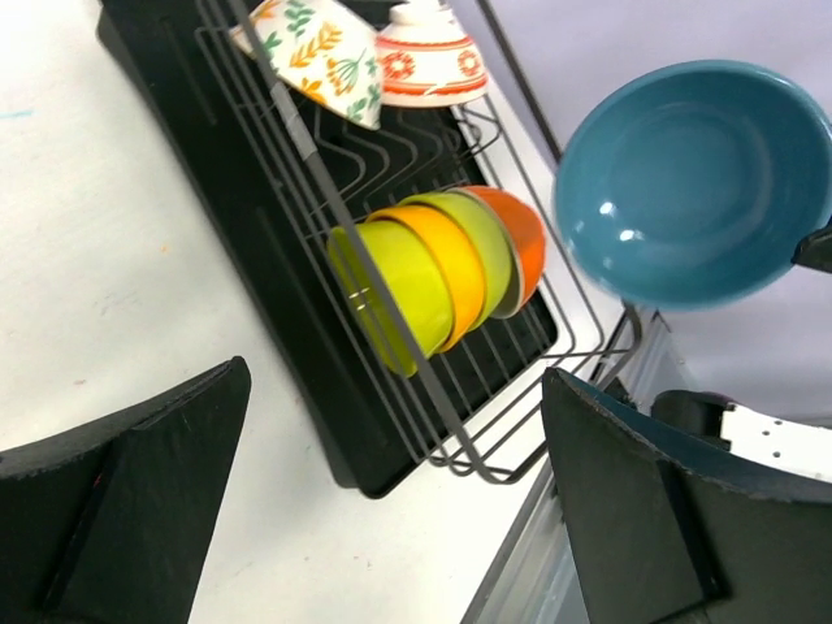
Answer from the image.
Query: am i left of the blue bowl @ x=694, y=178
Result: Yes
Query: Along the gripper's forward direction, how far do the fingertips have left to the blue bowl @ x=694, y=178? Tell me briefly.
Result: 133 millimetres more.
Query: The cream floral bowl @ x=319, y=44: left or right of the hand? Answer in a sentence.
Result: I'd say left.
